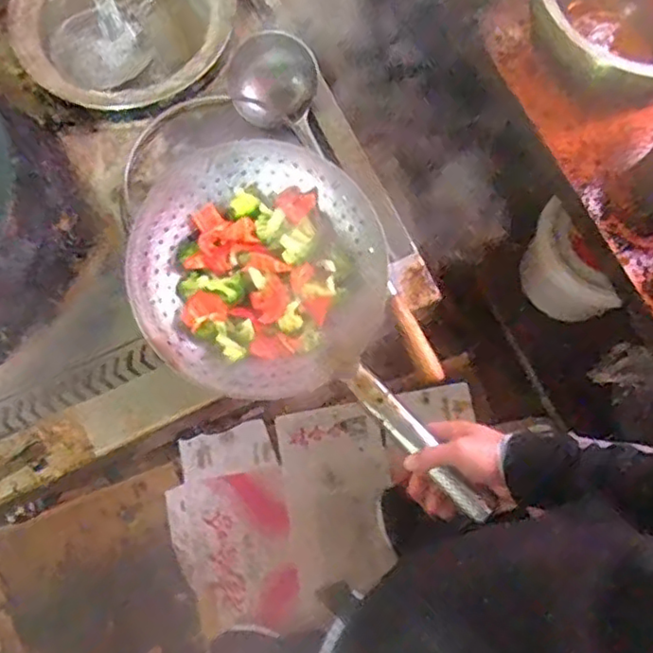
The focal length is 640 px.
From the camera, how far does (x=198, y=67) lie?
2.750ft

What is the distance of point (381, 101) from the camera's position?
1.320 metres

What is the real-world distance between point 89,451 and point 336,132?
0.516m

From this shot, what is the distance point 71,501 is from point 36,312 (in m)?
0.786

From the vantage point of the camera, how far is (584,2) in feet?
3.147

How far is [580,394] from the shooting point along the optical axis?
1.295 metres

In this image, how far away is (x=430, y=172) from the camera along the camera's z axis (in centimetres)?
129.9

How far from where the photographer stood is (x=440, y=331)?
1.440 metres

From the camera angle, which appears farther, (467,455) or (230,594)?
(230,594)

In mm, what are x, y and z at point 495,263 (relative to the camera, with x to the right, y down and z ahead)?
(340, -127, 1279)

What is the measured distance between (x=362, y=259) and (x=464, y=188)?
0.581 meters

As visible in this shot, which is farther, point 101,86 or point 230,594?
point 230,594

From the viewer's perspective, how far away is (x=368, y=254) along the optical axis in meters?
0.750

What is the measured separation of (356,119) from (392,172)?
0.138m

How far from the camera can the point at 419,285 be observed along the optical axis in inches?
31.70

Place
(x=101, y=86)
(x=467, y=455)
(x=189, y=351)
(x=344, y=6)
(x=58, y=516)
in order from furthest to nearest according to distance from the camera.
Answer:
(x=58, y=516)
(x=344, y=6)
(x=101, y=86)
(x=189, y=351)
(x=467, y=455)

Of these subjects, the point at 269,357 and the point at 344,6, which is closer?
the point at 269,357

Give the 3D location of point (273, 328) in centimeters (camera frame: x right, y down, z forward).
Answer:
(-6.3, 0.3, 74.5)

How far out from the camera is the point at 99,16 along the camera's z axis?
2.796ft

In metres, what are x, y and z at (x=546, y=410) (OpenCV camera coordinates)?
(0.472, 0.180, 1.364)

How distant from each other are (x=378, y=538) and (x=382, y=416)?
2.720 ft

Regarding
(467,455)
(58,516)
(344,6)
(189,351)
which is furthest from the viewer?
(58,516)

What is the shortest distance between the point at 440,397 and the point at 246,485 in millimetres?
495
